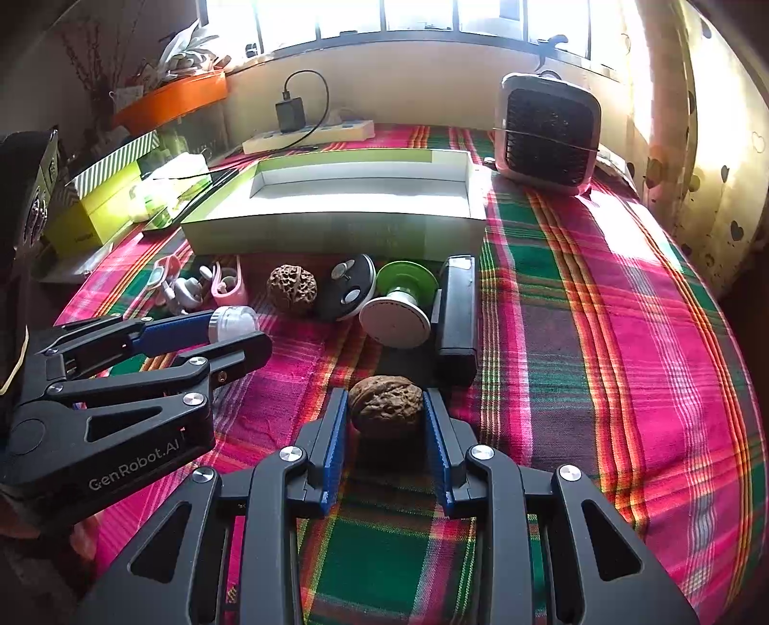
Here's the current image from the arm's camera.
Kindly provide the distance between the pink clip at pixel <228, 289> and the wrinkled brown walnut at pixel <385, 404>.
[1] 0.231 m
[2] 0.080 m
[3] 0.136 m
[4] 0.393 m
3
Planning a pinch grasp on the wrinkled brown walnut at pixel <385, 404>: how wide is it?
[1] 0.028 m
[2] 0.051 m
1
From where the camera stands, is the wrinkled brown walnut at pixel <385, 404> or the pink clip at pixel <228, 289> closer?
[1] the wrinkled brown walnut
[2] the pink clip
1
